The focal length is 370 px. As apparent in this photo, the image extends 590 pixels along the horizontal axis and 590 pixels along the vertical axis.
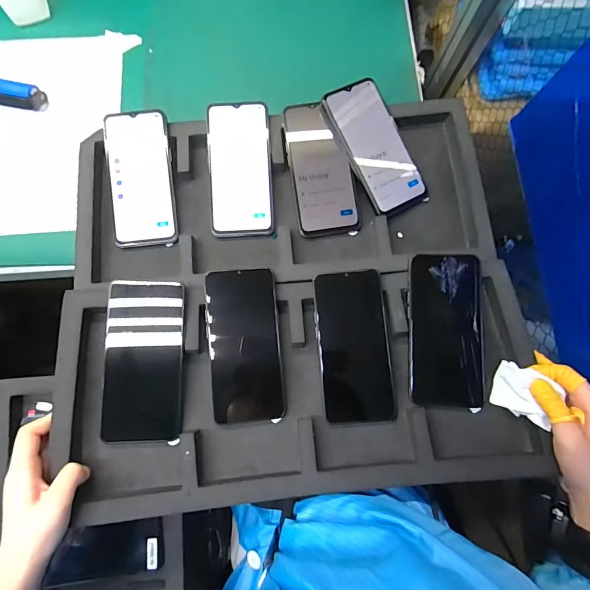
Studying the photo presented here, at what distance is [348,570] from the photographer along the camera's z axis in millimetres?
253

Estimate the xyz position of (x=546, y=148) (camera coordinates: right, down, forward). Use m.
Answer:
(0.274, -0.159, 0.405)

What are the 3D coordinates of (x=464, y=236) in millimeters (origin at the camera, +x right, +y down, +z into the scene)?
(208, -71, 454)

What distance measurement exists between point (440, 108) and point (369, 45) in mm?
165

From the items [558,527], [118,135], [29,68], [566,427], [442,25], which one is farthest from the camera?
[442,25]

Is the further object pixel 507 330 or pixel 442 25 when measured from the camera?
pixel 442 25

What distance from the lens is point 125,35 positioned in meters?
0.535

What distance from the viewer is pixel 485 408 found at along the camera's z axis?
1.263ft

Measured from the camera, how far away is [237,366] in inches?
32.36

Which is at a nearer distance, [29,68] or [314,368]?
[314,368]

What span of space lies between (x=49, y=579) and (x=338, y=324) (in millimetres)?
617

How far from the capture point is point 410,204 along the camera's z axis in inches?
18.27

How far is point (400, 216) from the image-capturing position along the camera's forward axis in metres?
0.465

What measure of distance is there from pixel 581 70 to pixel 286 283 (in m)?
0.353

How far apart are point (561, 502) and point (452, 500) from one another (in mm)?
185

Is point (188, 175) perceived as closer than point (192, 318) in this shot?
No

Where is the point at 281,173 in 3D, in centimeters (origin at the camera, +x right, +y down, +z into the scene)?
(-1.7, -15.0, 46.0)

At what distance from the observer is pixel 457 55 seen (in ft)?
1.710

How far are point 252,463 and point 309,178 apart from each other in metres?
0.331

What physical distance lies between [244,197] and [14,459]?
13.78 inches

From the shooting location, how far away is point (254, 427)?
395 mm

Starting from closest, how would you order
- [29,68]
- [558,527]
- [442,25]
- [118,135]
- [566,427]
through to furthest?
[566,427], [558,527], [118,135], [29,68], [442,25]

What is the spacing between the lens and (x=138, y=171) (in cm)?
45.1
